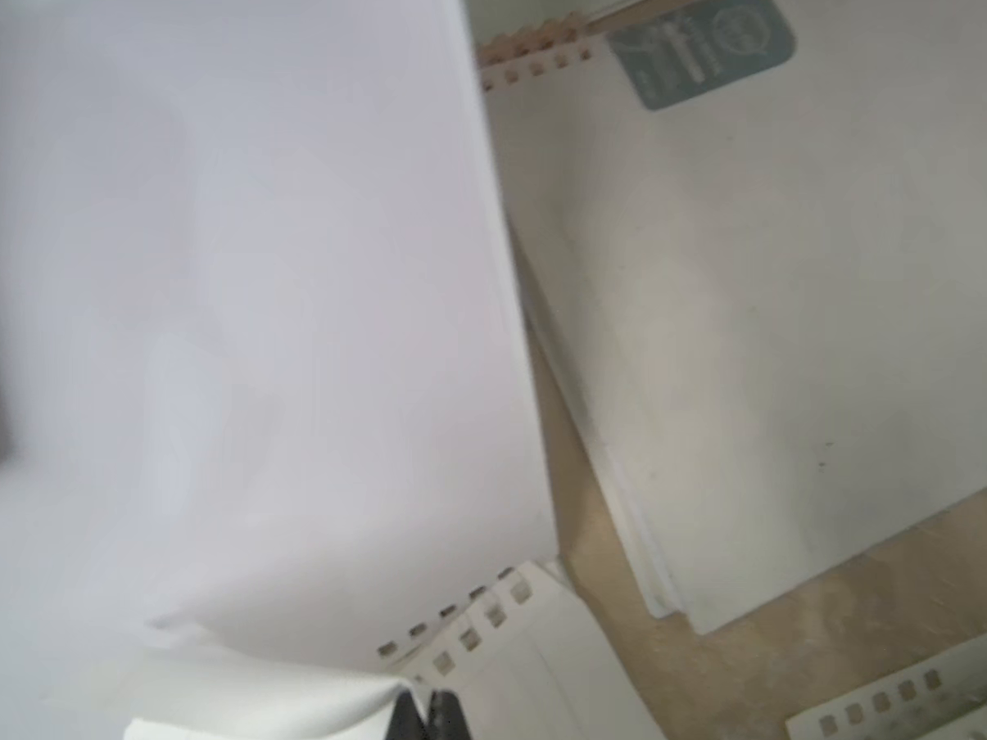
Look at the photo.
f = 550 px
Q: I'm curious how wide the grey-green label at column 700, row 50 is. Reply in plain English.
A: The physical width of the grey-green label at column 700, row 50 comes out to 3.4 cm.
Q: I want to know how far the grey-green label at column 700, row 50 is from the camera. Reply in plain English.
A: Measured from the camera, the grey-green label at column 700, row 50 is 20.3 cm away.
